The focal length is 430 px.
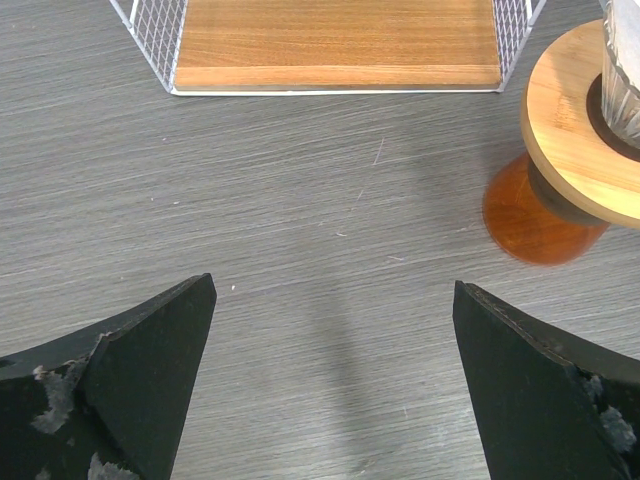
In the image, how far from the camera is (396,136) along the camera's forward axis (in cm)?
37.4

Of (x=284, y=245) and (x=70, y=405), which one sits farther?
(x=284, y=245)

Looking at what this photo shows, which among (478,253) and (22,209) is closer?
(478,253)

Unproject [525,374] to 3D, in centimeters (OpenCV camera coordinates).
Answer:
(4.5, 2.9, 9.1)

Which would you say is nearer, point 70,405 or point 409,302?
point 70,405

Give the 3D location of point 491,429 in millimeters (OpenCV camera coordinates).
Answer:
(45, 50, 111)

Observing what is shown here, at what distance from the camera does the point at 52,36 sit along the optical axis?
0.44 metres

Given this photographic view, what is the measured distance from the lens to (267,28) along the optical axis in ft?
1.32

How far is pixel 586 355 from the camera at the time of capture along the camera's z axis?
0.08m

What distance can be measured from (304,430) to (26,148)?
35.0 centimetres

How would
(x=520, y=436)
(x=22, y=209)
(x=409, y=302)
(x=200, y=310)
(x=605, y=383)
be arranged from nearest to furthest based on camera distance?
(x=605, y=383)
(x=520, y=436)
(x=200, y=310)
(x=409, y=302)
(x=22, y=209)

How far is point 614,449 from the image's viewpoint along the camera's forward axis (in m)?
0.06

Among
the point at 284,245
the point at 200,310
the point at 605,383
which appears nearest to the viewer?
the point at 605,383

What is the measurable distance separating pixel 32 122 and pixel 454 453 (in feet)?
1.51

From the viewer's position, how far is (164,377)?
0.11 metres

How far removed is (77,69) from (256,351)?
0.33 meters

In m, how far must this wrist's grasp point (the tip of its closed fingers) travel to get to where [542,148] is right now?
0.14

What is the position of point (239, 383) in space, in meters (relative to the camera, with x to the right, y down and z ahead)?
(-0.060, 0.107, 0.326)

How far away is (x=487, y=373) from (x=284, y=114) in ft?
1.06

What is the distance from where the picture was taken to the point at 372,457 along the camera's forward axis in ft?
0.99

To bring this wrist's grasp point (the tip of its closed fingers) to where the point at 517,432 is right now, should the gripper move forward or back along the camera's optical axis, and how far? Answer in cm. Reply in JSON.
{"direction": "back", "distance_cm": 5.4}

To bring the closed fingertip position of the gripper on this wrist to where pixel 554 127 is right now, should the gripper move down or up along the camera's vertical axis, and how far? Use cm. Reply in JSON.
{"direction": "up", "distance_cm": 7.4}

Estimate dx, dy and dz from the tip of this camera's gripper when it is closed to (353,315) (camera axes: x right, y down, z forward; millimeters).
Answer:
(22, 41, 184)

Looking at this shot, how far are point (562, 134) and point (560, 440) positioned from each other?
17.7 centimetres

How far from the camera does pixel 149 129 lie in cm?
39.8

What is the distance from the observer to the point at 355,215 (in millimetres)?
357

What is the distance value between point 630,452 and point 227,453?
0.991 feet
